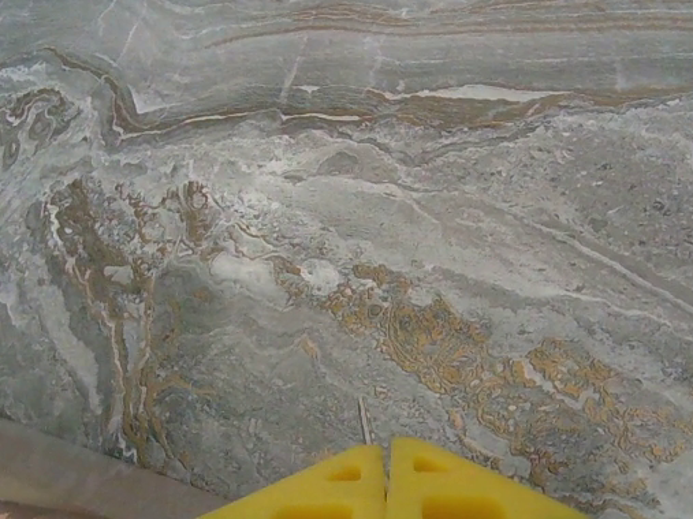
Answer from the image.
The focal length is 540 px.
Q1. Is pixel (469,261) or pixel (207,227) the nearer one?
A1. Pixel (469,261)

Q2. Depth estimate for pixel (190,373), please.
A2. 20.5 cm

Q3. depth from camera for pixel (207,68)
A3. 26.1 cm

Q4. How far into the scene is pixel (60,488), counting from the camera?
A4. 19.5 cm

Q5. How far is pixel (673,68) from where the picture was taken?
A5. 18.3 cm

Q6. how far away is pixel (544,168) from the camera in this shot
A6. 18.6 cm

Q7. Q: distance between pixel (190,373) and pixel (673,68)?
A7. 20.8 cm

